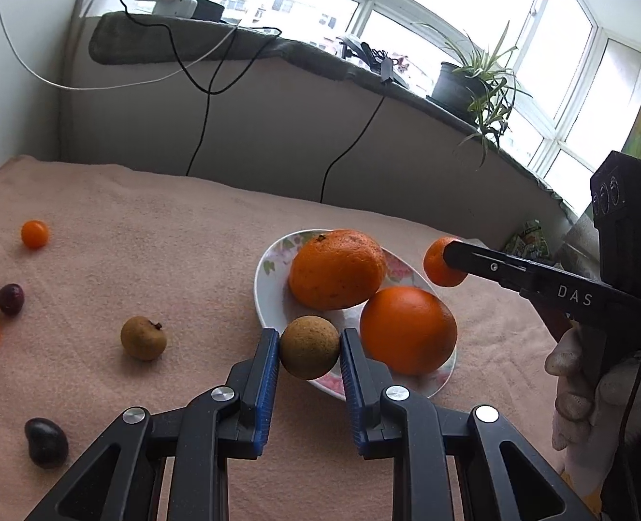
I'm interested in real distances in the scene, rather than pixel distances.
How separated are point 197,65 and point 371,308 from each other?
0.408m

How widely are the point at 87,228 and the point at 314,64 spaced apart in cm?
38.7

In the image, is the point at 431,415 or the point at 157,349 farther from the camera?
the point at 157,349

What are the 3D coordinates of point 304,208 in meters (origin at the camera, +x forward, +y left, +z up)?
(0.373, 0.020, 0.066)

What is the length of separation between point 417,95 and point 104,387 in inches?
23.30

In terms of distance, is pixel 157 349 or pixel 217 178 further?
pixel 217 178

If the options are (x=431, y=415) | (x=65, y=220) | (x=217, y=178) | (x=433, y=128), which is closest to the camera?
(x=431, y=415)

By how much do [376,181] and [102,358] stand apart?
0.526 m

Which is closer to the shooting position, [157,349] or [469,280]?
[157,349]

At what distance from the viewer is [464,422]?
69 mm

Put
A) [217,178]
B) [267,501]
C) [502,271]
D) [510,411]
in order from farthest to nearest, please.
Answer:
[217,178] → [510,411] → [502,271] → [267,501]

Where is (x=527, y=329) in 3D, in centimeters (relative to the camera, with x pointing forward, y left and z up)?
(37.1, -32.1, -10.5)

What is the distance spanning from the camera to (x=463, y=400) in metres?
0.224

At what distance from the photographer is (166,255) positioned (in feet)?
0.746

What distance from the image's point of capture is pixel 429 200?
62.7cm

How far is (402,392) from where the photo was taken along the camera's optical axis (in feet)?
0.265

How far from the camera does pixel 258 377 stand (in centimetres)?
8.7

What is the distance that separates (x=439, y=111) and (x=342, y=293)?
0.476 meters

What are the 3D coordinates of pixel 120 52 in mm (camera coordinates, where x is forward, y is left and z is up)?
(284, 293, 310)

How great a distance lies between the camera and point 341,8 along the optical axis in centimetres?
89.8

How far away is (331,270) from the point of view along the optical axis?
20.2 centimetres

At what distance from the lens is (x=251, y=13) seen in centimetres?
85.3

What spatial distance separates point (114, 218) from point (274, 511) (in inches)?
10.58
